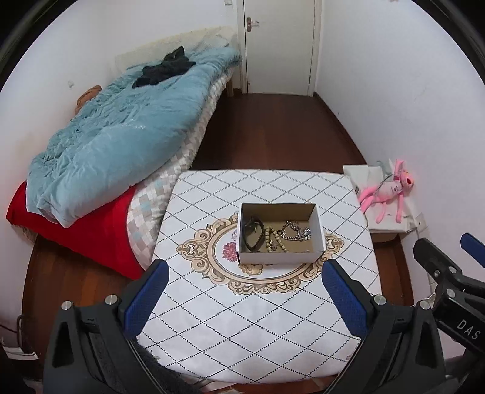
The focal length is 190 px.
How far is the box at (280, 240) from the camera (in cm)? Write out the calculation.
Physical size ≈ 13.5 cm
Opposite edges: (280, 263), (281, 203)
Apparent size = √((281 - 280)² + (263 - 203)²) = 60 px
Distance = focal length × physical size / apparent size = 190 × 13.5 / 60 = 42.8 cm
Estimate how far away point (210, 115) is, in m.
0.905
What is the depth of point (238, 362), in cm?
27.2
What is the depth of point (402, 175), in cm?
66.2
